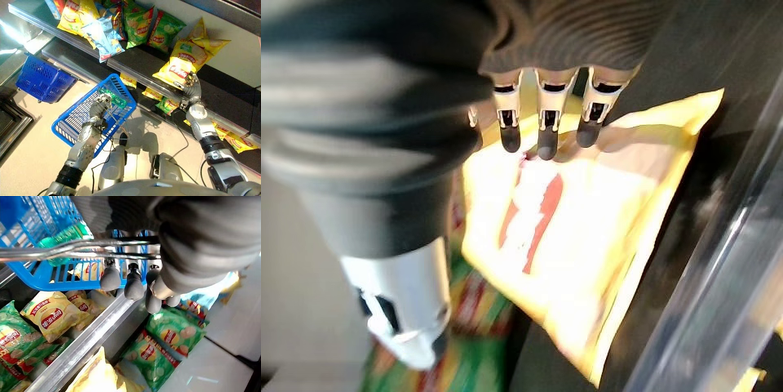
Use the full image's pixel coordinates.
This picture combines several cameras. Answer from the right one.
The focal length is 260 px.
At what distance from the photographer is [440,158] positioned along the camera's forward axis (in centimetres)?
6.2

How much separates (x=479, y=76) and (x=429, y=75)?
0.046 ft

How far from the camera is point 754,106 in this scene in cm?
14.8

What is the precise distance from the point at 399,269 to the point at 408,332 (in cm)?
3.5

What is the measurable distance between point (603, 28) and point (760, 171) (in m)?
0.105

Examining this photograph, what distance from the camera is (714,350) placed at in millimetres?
125

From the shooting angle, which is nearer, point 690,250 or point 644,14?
point 644,14

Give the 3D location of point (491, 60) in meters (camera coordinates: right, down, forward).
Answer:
(-0.006, -0.047, 0.083)

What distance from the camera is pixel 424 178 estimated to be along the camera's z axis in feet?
0.203

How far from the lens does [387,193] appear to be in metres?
0.062

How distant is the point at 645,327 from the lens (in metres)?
0.162

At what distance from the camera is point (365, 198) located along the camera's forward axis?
62 millimetres

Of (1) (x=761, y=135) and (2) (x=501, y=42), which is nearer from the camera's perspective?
(2) (x=501, y=42)

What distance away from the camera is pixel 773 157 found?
113mm

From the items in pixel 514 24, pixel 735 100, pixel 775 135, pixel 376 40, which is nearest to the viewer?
pixel 376 40

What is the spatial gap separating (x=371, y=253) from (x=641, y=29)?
0.322 ft

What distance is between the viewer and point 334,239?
0.068 metres

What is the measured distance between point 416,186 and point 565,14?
0.055 m

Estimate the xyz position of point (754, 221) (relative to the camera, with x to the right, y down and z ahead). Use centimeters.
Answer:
(11.3, 0.6, 11.9)

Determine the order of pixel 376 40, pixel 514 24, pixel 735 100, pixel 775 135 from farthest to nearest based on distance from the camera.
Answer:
pixel 735 100
pixel 775 135
pixel 514 24
pixel 376 40

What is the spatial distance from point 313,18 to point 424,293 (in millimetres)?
78

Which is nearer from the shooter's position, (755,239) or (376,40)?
(376,40)

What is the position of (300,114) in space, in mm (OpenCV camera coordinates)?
(-38, -17, 47)
